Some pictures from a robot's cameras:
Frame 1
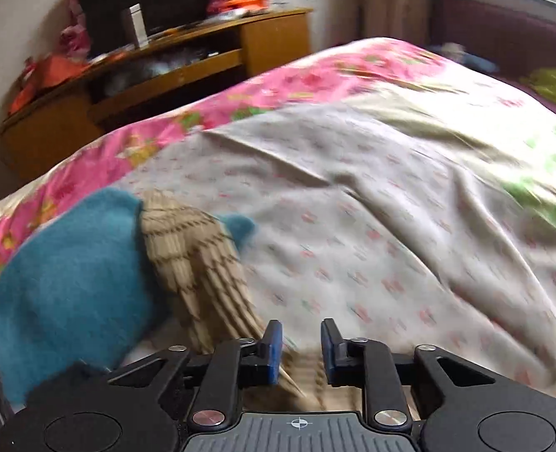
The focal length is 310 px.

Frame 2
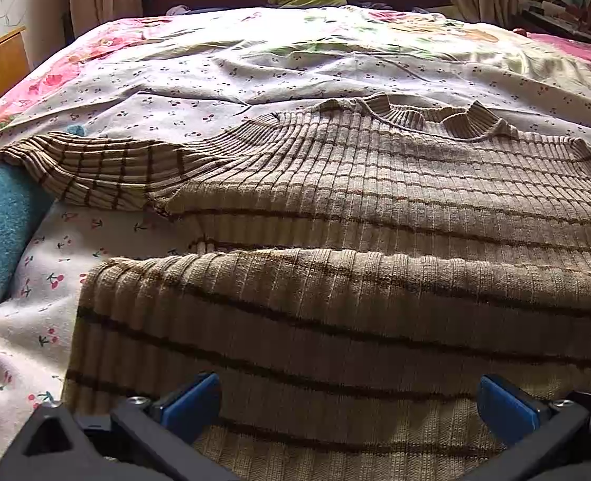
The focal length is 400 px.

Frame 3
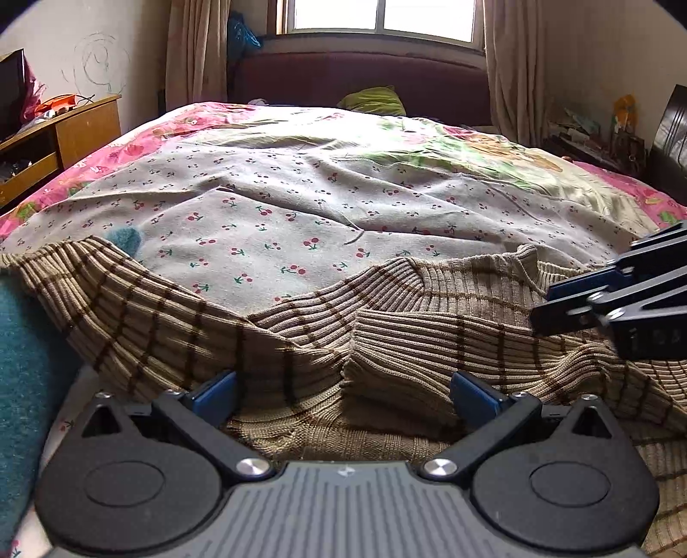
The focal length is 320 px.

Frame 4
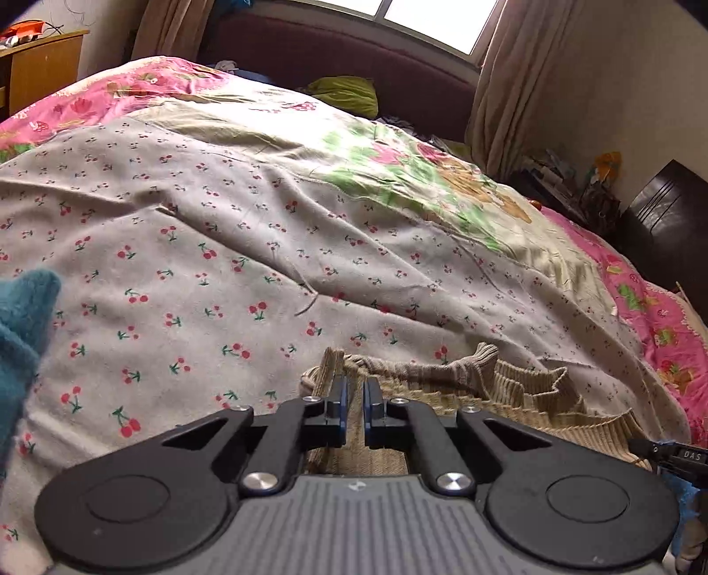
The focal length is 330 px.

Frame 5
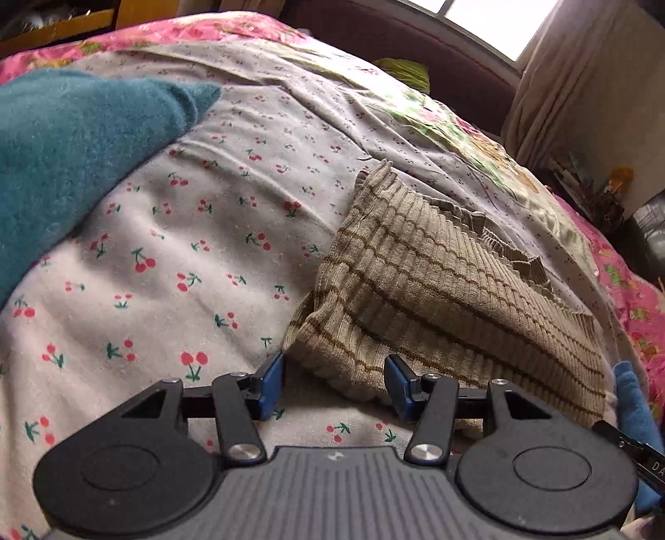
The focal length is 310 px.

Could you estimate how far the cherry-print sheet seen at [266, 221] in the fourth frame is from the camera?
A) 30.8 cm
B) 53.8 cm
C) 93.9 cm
A)

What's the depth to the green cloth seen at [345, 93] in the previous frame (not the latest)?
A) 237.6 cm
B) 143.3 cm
B)

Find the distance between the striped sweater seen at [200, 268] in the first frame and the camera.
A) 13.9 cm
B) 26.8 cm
B)

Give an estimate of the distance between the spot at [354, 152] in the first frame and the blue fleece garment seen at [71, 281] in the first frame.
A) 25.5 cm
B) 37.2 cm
B)

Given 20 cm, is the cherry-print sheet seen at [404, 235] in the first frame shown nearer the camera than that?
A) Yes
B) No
B)

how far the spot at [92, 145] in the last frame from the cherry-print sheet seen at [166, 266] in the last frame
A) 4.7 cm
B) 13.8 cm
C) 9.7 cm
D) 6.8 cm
C)

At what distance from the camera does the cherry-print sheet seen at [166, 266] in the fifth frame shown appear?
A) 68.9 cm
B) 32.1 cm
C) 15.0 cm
C)

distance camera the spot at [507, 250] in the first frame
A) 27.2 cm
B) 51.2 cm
A)

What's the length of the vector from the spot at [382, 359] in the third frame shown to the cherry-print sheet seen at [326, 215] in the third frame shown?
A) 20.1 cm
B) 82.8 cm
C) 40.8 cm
A)

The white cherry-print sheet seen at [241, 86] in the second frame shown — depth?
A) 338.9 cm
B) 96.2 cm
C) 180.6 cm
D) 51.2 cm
D)

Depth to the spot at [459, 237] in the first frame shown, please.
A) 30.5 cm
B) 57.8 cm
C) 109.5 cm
A)

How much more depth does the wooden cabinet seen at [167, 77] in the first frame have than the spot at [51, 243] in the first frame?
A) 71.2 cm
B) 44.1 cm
A)

